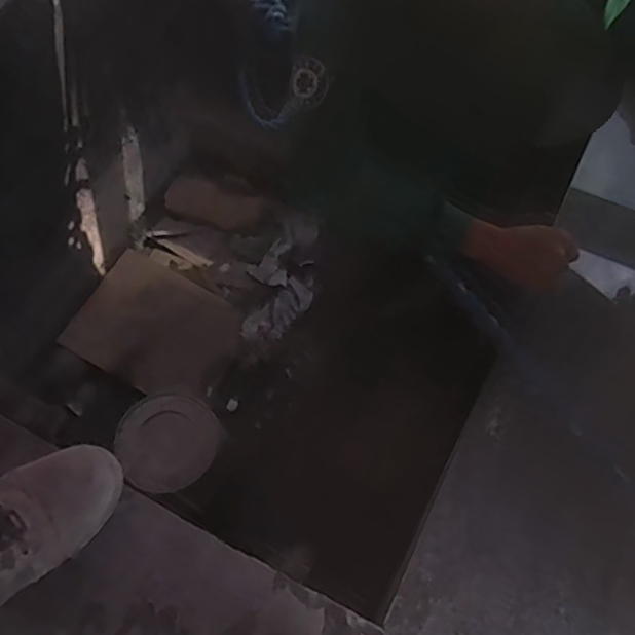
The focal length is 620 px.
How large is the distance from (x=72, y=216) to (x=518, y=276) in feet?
4.72

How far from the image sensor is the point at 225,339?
204.6 cm

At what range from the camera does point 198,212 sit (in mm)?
2231

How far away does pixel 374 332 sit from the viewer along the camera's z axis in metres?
2.00

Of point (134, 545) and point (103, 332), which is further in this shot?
point (103, 332)

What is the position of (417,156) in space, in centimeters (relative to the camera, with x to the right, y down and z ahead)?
(31.5, -50.6, 193.6)

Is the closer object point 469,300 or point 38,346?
point 469,300

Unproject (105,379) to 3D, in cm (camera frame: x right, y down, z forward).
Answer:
(-69.5, 20.4, 201.5)

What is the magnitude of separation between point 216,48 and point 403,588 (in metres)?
1.86

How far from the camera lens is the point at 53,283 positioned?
1856 mm

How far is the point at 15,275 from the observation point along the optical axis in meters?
1.67

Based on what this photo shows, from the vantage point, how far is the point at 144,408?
158.0 centimetres

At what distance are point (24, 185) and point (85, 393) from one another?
73.6 centimetres

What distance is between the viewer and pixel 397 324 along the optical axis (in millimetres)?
1988

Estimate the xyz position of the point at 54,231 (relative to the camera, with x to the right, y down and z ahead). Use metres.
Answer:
(-0.744, -0.243, 1.745)

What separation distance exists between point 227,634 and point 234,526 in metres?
1.41

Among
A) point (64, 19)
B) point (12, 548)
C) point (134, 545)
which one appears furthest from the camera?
point (64, 19)

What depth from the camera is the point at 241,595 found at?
657 millimetres

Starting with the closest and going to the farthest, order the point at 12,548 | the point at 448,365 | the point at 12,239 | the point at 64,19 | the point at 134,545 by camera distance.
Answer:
the point at 12,548
the point at 134,545
the point at 64,19
the point at 12,239
the point at 448,365

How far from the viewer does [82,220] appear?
1.85m

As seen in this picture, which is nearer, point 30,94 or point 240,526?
point 30,94

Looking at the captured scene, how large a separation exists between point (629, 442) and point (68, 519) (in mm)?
629

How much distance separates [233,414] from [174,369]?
246mm
